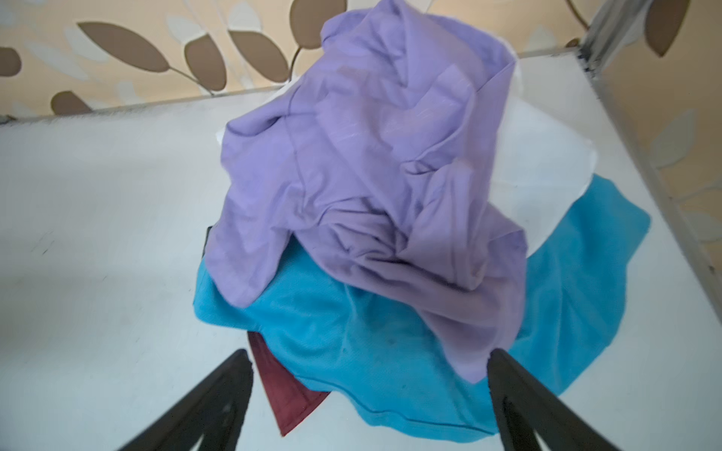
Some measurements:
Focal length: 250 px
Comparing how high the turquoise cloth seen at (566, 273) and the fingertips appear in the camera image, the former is higher.
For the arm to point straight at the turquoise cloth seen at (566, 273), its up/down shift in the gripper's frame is 6.3 cm down.
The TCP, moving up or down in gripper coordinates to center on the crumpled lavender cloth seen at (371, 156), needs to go 4.4 cm up.
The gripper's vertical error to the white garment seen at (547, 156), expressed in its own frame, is 2.9 cm up.
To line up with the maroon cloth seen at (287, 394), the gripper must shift left.
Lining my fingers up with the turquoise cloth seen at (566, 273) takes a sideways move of 19.1 cm to the right.
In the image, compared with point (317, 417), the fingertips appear higher.
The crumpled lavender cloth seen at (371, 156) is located 12.6 cm from the end effector's fingertips.
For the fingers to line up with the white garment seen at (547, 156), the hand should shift 17.5 cm to the right.
